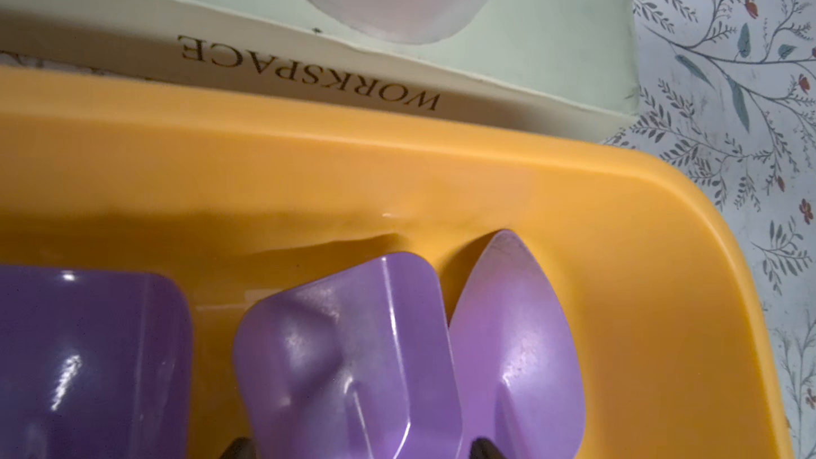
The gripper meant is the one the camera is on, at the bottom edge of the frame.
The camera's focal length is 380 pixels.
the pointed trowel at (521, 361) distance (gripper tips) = 8.0 cm.
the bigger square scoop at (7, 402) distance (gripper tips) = 8.0 cm.
